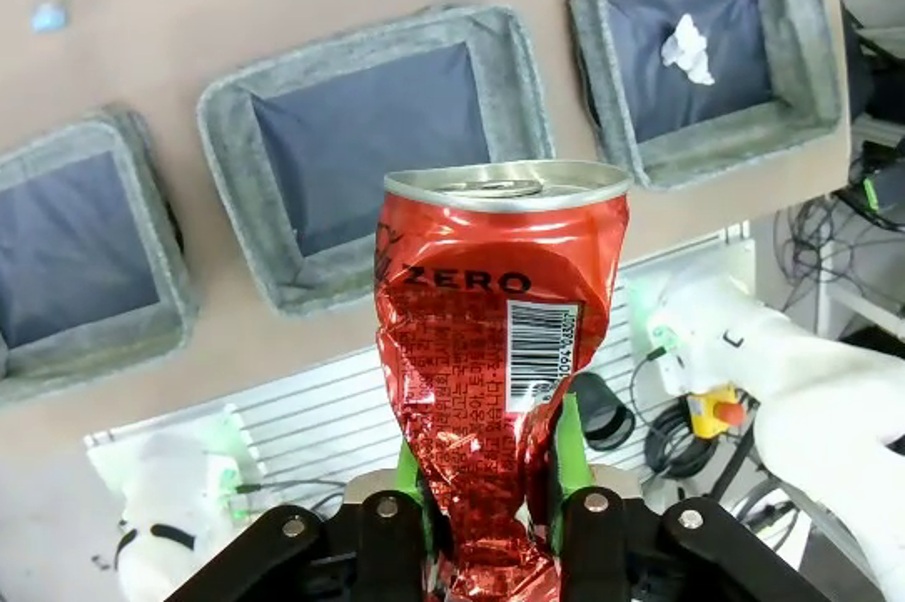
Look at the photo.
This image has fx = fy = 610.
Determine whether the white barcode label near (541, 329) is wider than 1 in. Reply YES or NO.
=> NO
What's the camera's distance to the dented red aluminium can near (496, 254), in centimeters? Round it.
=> 11 cm
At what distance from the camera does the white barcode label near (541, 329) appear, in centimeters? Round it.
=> 11 cm
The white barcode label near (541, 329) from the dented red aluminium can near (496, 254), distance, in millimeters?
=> 17 mm
